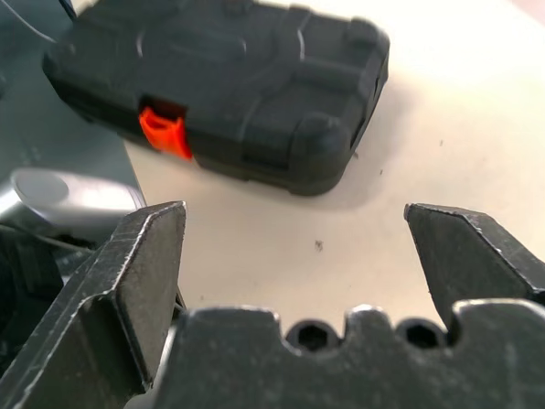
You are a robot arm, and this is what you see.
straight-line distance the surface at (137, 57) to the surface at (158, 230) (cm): 21.8
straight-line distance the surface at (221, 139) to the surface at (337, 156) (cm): 7.2
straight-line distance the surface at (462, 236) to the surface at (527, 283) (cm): 1.7
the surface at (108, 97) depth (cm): 24.3
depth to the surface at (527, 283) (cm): 5.8
